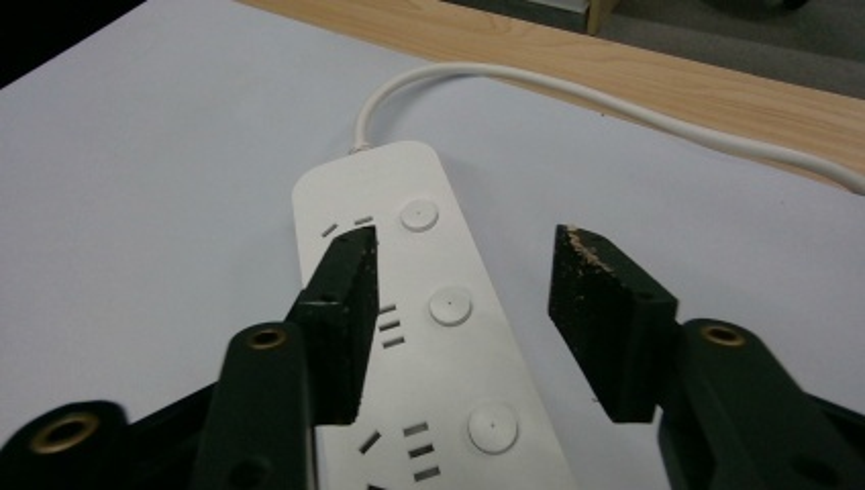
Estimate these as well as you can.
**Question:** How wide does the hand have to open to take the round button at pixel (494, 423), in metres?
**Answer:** 0.014 m.

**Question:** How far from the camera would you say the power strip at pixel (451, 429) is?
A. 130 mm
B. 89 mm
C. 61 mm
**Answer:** A

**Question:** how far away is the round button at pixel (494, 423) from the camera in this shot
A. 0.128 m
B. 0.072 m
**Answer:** A

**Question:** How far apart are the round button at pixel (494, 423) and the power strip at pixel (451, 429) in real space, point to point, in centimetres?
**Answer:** 1.3 cm.

